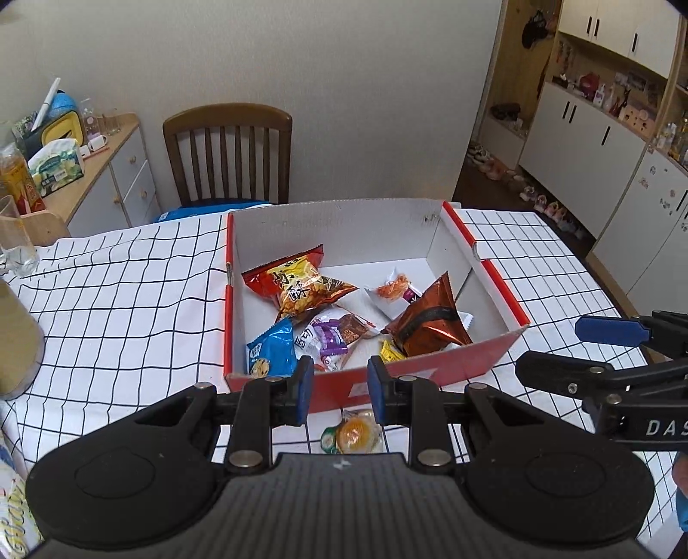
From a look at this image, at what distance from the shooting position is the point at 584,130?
4.921 feet

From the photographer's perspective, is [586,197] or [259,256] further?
[586,197]

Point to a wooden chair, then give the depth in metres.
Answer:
(228, 151), 0.995 metres

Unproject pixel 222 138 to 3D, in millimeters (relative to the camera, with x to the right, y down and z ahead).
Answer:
(-396, -500, 959)

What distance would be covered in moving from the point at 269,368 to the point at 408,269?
25.5 centimetres

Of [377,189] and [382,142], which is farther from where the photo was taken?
[377,189]

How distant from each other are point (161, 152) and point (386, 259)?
3.085ft

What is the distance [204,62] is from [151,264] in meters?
0.75

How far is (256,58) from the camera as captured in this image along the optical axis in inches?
31.19

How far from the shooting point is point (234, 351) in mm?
245

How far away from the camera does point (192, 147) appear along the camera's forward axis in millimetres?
948

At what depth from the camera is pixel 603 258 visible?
1.58m

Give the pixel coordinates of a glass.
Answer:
(15, 241)

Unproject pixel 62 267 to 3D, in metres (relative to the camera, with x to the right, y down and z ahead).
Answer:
(-0.467, -0.032, 0.392)

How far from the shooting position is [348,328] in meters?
0.35

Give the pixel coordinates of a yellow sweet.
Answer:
(355,437)

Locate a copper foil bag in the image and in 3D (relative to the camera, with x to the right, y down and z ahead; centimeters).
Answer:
(430, 318), at (8.5, 3.1, 29.4)

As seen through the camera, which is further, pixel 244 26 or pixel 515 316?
pixel 244 26

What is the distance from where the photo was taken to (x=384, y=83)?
94.7 cm

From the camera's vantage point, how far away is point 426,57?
0.89 m

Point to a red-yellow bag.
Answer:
[297,284]

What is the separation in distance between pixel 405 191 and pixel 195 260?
3.565 ft

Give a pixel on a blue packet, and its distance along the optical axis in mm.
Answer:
[271,348], 302 mm
